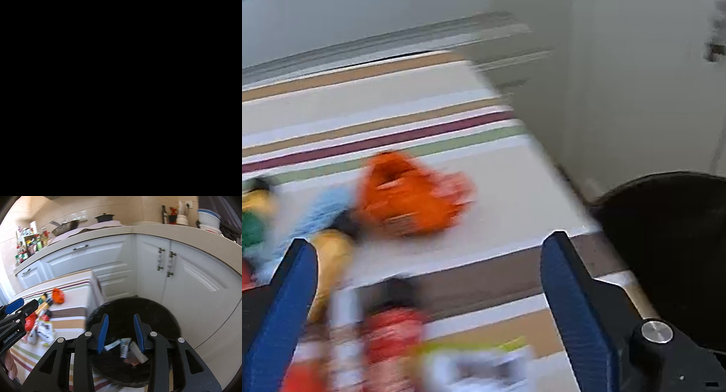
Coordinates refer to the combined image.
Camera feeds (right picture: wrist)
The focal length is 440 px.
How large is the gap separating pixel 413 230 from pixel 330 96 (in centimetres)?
18.4

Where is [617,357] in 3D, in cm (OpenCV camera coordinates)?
(2.7, 3.2, 8.0)

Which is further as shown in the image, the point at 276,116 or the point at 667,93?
the point at 667,93

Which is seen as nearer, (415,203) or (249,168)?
(415,203)

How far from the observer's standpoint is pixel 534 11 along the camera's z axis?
75.9cm

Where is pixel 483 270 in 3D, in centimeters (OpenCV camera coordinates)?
(0.0, 3.8, 22.1)

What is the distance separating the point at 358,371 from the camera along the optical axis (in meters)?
0.163

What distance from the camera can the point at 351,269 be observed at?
221mm

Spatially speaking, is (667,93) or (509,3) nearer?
(667,93)

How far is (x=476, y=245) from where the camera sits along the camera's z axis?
23.4 cm

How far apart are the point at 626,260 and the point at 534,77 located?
55.2 centimetres

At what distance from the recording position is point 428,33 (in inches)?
27.89

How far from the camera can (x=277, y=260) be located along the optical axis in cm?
21.0

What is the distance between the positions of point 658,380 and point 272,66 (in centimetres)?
71.2

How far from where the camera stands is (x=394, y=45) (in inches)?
27.44

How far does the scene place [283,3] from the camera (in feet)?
1.871

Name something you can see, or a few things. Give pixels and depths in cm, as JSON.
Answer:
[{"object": "red can", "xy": [393, 362], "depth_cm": 16.3}, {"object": "orange wrapper", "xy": [408, 204], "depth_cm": 22.0}]

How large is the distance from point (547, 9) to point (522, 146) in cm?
57.3
